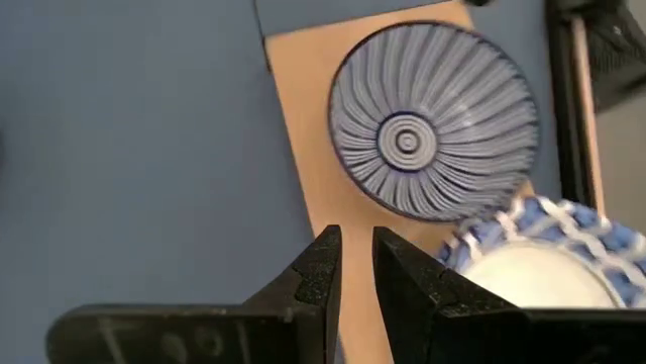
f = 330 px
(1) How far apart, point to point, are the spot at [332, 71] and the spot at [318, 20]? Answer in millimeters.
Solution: 101 mm
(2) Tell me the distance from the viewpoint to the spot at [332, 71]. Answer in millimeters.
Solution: 300 mm
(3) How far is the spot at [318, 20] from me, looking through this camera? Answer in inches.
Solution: 14.3 in
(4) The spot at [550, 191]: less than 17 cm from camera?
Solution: No
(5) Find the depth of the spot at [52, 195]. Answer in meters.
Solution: 0.321 m
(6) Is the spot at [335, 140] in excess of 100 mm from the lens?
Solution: Yes
